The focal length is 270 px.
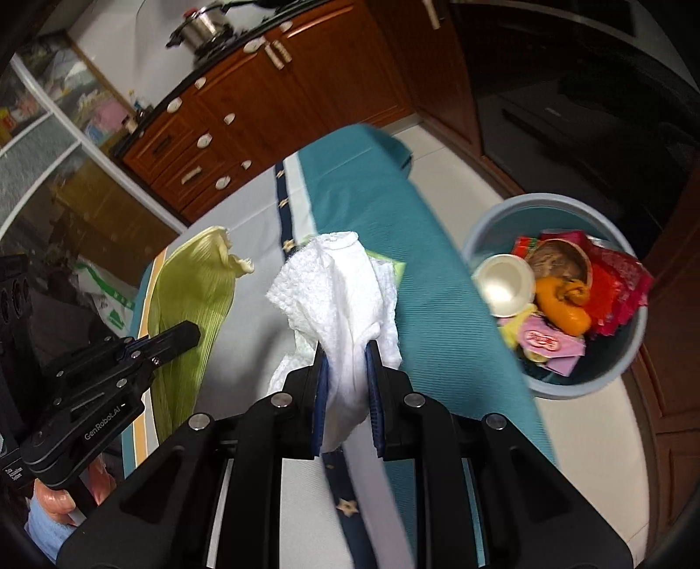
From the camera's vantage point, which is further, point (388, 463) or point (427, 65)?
point (427, 65)

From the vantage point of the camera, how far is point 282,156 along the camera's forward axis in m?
1.116

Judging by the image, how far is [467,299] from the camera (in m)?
0.193

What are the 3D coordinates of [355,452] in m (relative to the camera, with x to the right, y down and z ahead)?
(0.007, 0.127, 0.173)

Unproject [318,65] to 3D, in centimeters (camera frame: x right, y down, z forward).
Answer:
(-10.9, -86.7, 81.2)

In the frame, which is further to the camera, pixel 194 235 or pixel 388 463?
pixel 194 235

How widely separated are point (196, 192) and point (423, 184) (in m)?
1.038

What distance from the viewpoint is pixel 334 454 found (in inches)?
7.00

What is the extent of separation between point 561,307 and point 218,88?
4.020 feet

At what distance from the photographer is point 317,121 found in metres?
1.022

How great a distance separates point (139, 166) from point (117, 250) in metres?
0.465

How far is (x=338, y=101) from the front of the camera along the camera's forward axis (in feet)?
3.169

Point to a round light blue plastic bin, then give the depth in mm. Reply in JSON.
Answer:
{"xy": [489, 227], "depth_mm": 279}

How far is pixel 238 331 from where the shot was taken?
0.283 meters

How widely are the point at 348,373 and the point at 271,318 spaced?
180mm

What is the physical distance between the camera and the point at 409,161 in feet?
1.774

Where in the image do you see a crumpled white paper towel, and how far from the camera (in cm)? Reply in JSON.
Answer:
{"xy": [337, 284], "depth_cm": 11.4}

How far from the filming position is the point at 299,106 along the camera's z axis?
0.944 meters

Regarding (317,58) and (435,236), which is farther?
(317,58)
